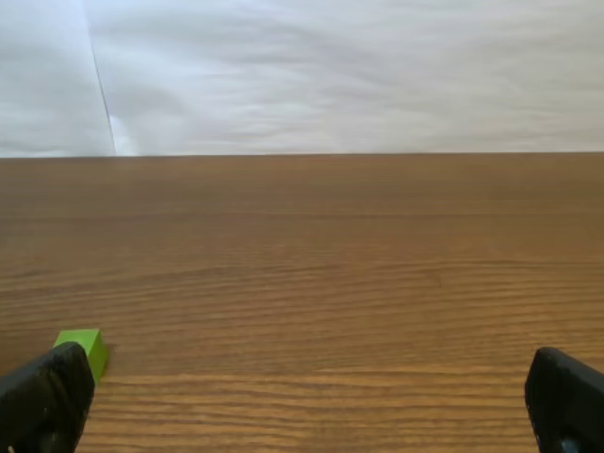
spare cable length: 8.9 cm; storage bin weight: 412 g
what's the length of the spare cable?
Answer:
8.9 cm
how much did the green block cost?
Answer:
i can't tell its price from a photo.
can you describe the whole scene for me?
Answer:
the view looks across a mostly empty brown wooden surface towards a plain white backdrop. a small green block sits at the lower left, partly hidden by a black gripper finger. another black finger pokes in at the lower right.
What depth does the camera see the white wall @ (419, 65) at, in cm? Digits only.
Answer:
57.0
The surface at (406, 132) vs the surface at (101, 304), which is nearer the lens?
Answer:
surface at (101, 304)
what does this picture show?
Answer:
a brown wood-grain surface with a small bright green block at the left, a white backdrop behind it, and dark gripper fingers at the bottom corners.
